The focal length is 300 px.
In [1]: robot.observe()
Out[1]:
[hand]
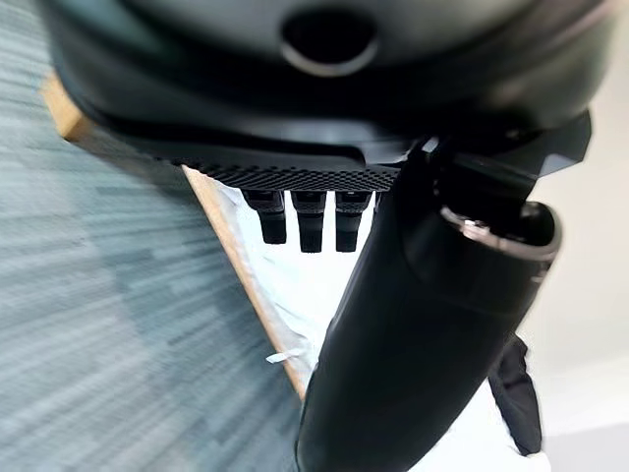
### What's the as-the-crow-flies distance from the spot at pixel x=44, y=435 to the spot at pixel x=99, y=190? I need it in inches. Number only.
21.9

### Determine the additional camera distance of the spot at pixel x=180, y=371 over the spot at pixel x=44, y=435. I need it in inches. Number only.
9.6

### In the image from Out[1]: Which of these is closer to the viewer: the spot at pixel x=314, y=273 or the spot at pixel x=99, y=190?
spot at pixel x=314, y=273

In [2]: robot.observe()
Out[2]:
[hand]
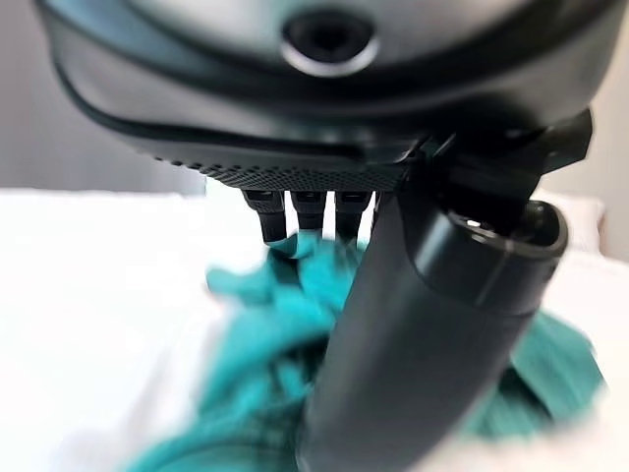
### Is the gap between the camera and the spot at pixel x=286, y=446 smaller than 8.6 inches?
yes

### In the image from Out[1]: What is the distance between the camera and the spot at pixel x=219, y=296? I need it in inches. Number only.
37.3

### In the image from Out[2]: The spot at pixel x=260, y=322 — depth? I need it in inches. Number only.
6.6

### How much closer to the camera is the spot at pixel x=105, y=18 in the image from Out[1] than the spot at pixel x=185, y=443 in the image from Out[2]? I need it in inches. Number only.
2.3

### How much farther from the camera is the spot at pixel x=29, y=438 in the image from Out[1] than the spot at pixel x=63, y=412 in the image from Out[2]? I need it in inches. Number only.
15.0

